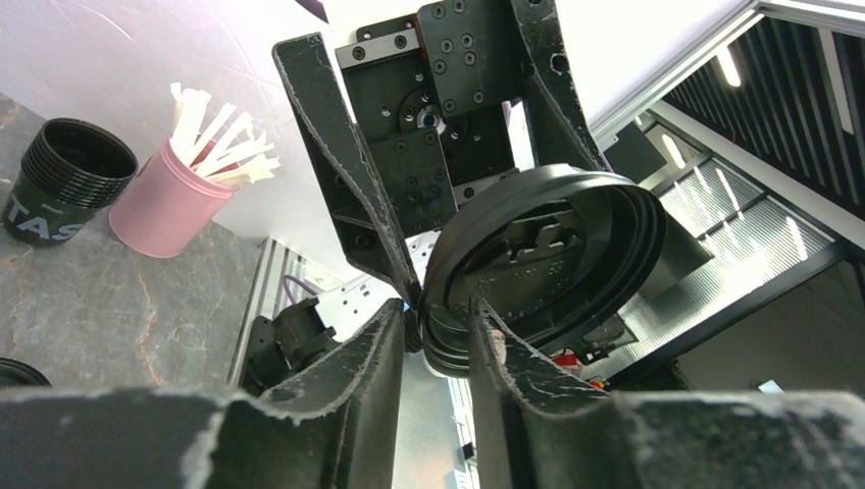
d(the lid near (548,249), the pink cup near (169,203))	0.578m
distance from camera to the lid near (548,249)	0.154m
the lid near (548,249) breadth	0.083m
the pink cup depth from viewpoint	0.575m
